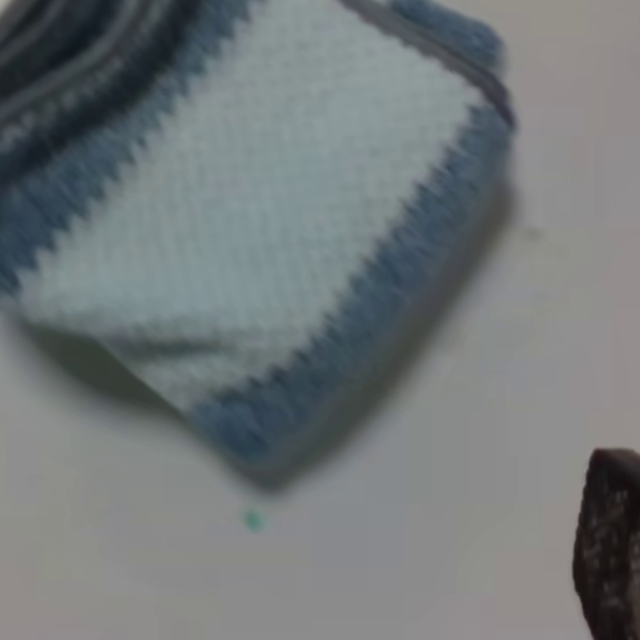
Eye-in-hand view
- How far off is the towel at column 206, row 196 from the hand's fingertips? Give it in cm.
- 19.6 centimeters
